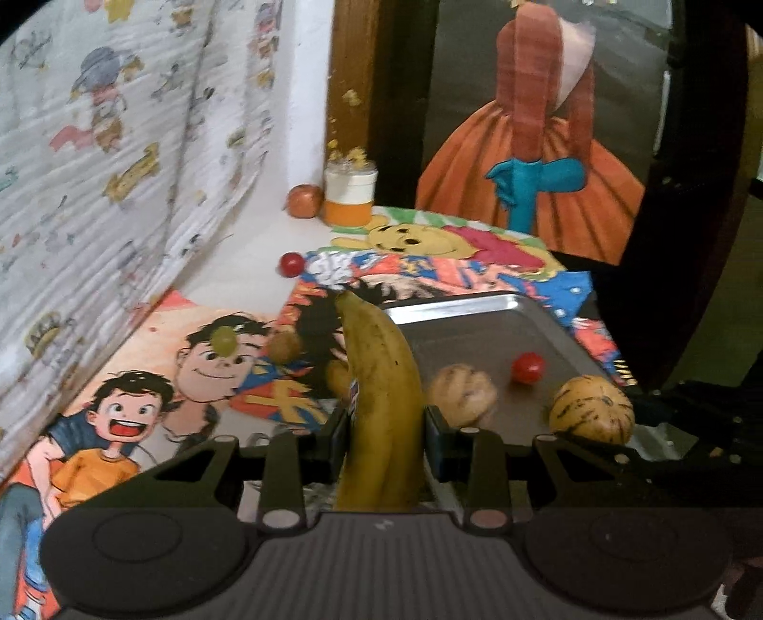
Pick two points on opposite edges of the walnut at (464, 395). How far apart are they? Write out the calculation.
Actual size ~ 4.3 cm
Edge pixels: (440, 370), (484, 416)
Size in the image = sqrt((484 - 440)**2 + (416 - 370)**2) = 64 px
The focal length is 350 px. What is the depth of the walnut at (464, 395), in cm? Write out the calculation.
Distance from the camera = focal length * actual size / size in the image = 350 * 4.3 / 64 = 23.5 cm
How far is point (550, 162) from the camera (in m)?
0.72
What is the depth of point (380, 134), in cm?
68.5
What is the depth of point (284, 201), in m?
0.61
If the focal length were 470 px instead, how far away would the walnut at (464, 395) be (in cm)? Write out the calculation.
Distance from the camera = focal length * actual size / size in the image = 470 * 4.3 / 64 = 31.6 cm
